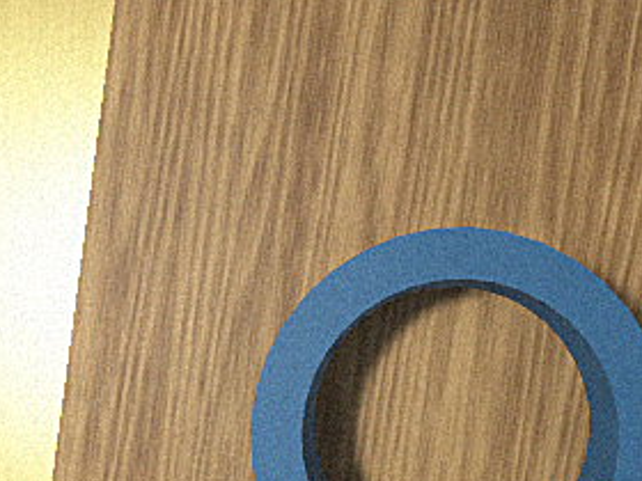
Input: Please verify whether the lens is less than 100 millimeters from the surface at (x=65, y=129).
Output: no
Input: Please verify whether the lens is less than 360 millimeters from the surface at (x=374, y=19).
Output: yes
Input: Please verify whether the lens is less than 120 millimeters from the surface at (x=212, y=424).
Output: no
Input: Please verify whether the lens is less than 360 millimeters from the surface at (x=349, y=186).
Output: yes
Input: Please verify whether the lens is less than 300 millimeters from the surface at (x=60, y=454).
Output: yes
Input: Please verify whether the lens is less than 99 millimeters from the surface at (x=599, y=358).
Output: no
